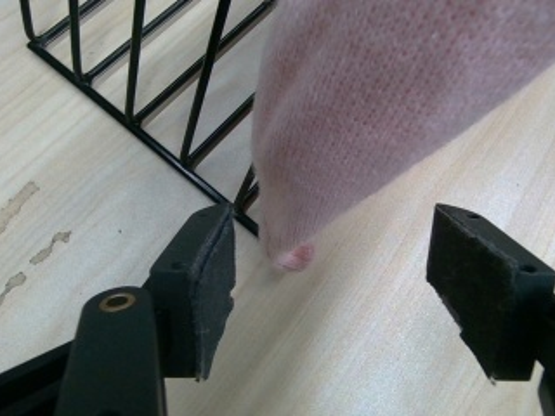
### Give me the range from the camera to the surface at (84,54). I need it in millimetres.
190 mm

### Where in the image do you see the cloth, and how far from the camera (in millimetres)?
(366,111), 68 mm

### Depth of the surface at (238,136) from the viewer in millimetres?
184 mm

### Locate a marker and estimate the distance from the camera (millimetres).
There isn't a marker in this view.

